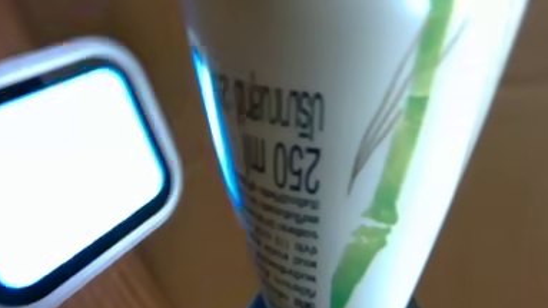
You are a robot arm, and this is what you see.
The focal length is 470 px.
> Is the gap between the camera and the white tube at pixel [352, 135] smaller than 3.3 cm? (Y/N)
N
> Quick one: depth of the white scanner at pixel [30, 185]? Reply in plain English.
Roughly 17.9 cm.
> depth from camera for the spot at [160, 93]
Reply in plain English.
It's about 28.6 cm away.
